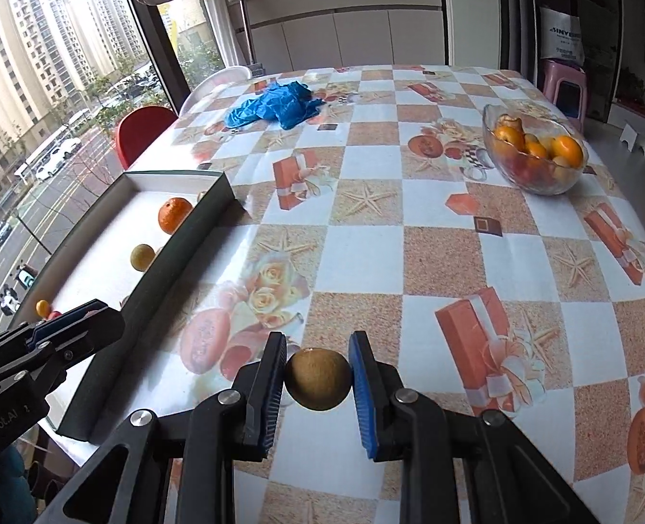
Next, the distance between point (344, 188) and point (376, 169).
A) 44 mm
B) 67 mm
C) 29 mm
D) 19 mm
A)
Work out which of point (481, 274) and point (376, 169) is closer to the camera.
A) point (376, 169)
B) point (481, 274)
B)
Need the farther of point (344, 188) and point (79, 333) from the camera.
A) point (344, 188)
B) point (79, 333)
A)
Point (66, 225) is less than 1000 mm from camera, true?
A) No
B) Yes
A)
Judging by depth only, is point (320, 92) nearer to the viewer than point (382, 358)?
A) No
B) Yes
A)
